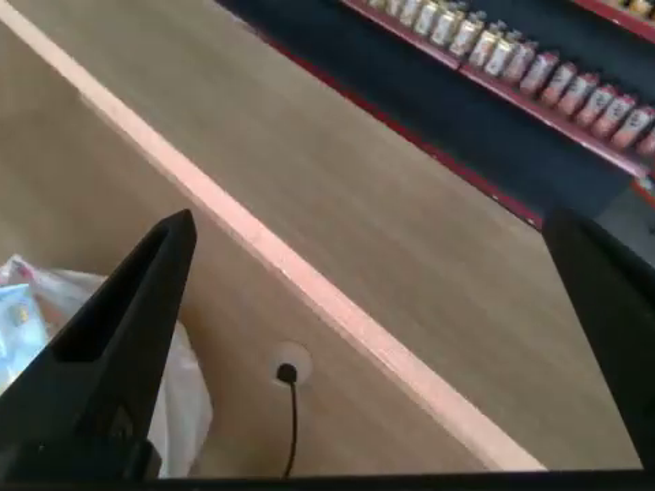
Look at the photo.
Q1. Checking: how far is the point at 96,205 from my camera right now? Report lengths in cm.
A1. About 63.1 cm

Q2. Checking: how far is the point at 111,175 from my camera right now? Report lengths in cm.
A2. About 67.9 cm

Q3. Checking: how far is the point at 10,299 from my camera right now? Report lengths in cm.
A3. About 39.8 cm

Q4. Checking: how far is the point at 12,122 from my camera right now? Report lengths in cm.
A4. About 69.4 cm

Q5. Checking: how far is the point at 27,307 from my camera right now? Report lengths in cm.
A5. About 39.7 cm

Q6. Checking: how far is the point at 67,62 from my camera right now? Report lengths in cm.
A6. About 39.9 cm

